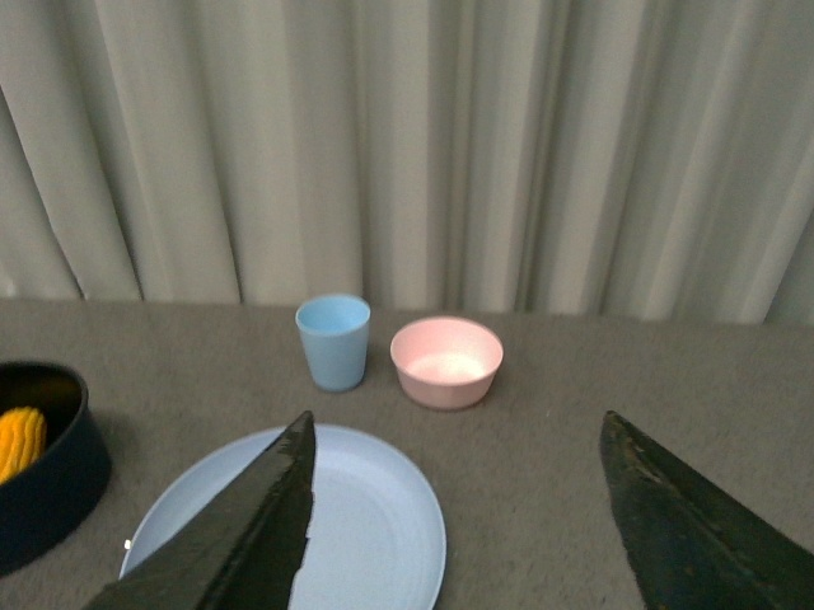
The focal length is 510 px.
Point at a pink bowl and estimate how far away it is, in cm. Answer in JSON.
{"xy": [448, 356], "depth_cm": 60.2}
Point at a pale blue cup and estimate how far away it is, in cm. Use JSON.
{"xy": [332, 320], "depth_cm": 57.2}
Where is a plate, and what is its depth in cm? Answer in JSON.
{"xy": [377, 539], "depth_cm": 38.6}
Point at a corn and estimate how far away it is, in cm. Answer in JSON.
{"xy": [23, 422], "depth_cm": 45.2}
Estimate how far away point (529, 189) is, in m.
0.630
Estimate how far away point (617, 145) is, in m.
0.588
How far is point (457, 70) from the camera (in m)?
0.577
